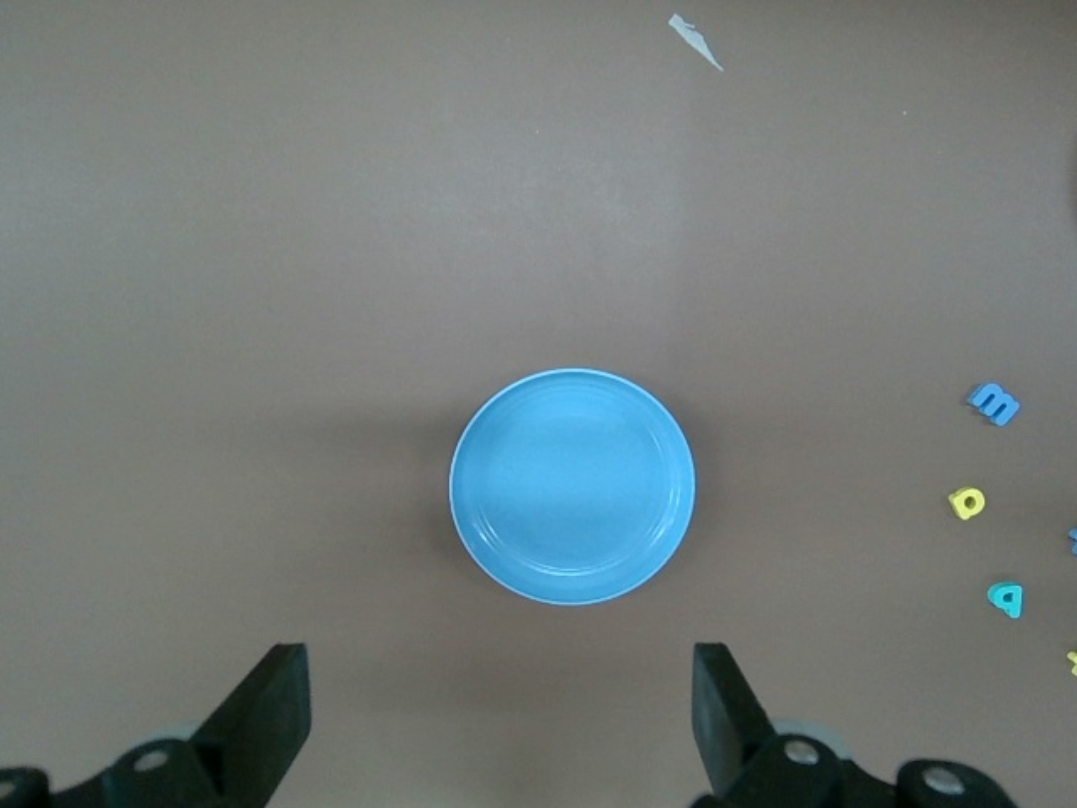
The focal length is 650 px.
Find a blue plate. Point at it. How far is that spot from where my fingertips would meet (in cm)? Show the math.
Where the fingertips would meet: at (502, 657), depth: about 16.4 cm
Blue plate: at (574, 472), depth: about 53.7 cm
Ahead = object depth - fingertip depth = 53.7 - 16.4 = 37.3 cm
Right of the fingertips: about 3.6 cm
Down from the fingertips: about -1.2 cm
Distance = sqrt(ahead^2 + right^2 + down^2) = sqrt(37.3^2 + 3.6^2 + (-1.2)^2) = 37.5 cm
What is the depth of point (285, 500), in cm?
54.0
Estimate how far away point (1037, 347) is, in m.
0.54
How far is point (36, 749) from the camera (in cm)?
56.7
